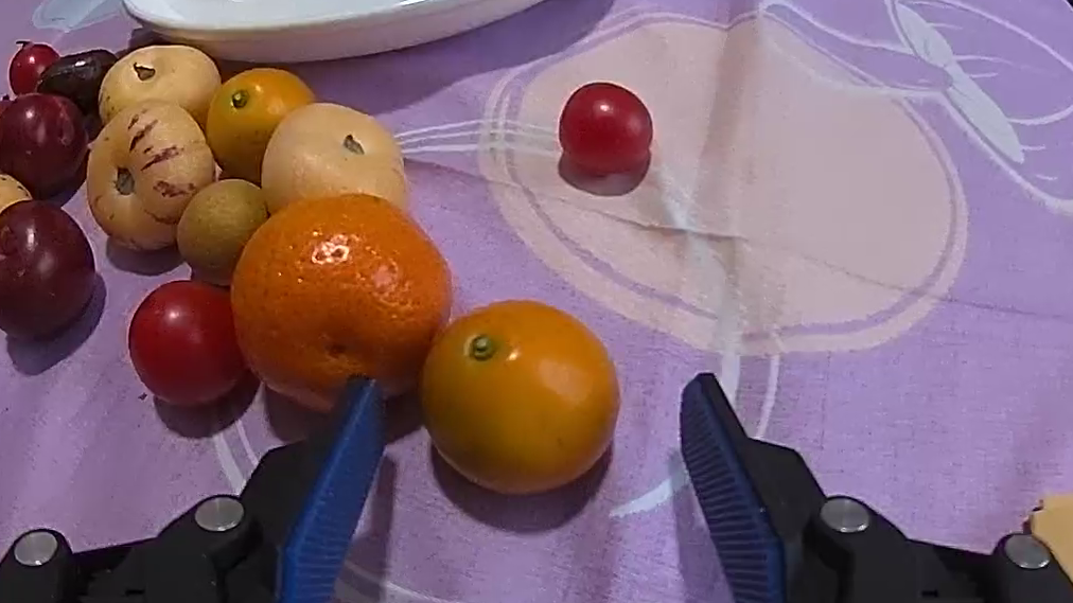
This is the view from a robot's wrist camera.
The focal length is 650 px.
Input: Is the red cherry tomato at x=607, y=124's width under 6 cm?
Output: Yes.
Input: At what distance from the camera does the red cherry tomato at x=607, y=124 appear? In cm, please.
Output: Approx. 18.1 cm.
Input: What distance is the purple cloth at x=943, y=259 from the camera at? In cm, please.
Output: Approx. 16.4 cm.
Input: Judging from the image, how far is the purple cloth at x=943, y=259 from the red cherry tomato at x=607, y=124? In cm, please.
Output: Approx. 10.9 cm.
